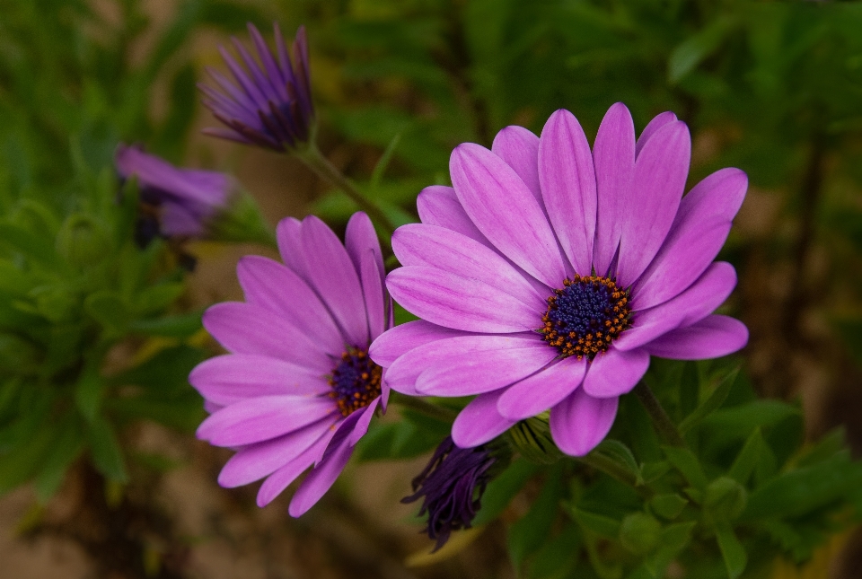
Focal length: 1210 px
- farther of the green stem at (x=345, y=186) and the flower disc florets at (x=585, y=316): The green stem.
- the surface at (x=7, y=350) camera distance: 24 cm.
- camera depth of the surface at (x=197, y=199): 25 cm.
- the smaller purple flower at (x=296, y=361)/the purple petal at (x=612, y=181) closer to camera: The purple petal.
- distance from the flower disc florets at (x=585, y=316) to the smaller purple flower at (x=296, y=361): 6 cm.
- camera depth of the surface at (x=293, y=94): 22 cm.
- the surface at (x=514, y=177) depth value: 19 cm.
